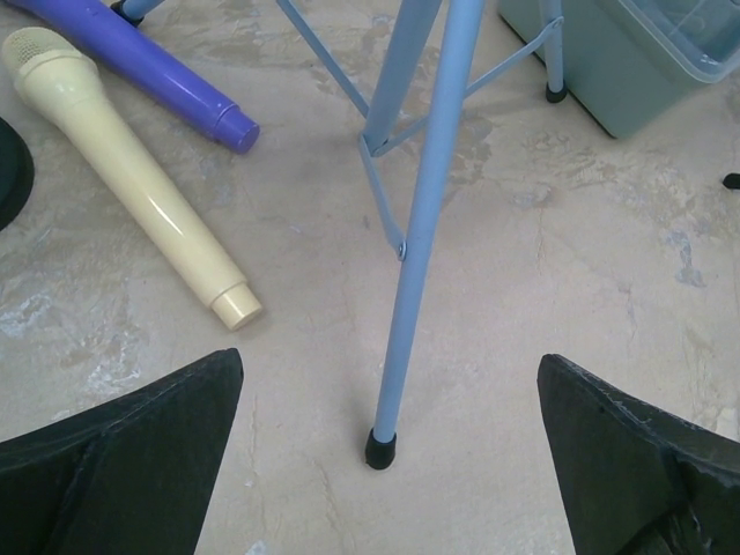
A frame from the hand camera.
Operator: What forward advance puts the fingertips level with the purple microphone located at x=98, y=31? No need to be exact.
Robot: 28 centimetres
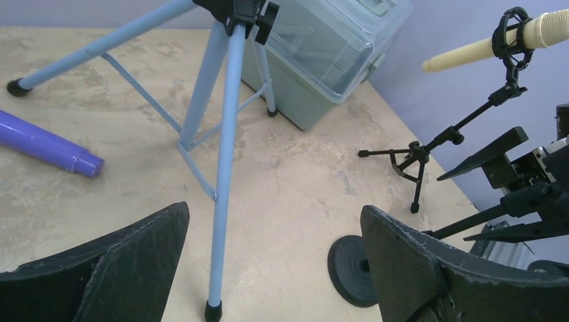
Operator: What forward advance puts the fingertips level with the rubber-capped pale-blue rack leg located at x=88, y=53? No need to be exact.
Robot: 20 centimetres
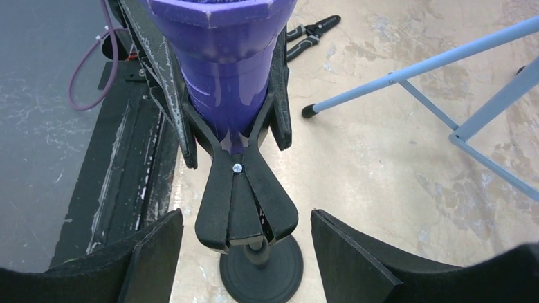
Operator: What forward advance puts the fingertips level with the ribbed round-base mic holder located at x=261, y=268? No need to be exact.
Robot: 9 centimetres
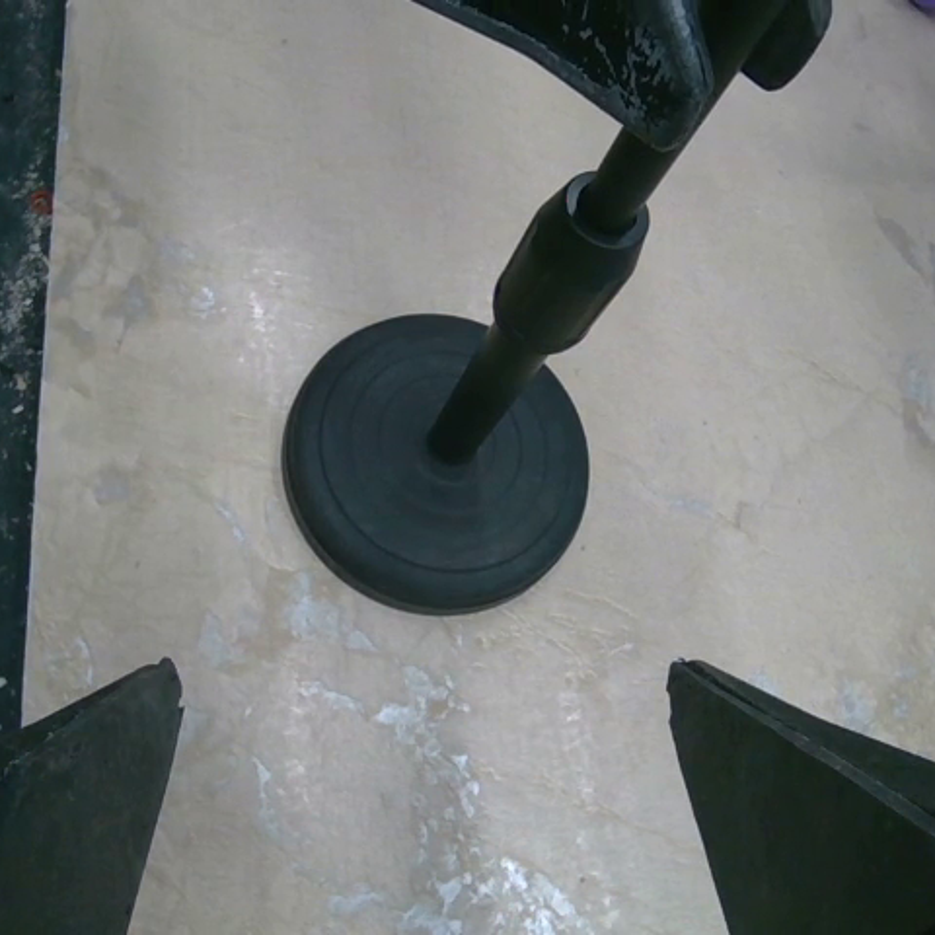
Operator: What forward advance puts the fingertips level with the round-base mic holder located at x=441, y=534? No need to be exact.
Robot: 11 centimetres
